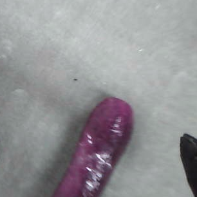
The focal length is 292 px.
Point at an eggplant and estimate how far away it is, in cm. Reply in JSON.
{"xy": [92, 176], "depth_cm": 23.7}
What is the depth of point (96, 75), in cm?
29.3
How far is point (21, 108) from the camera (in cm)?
29.5
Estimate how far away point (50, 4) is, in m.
0.323
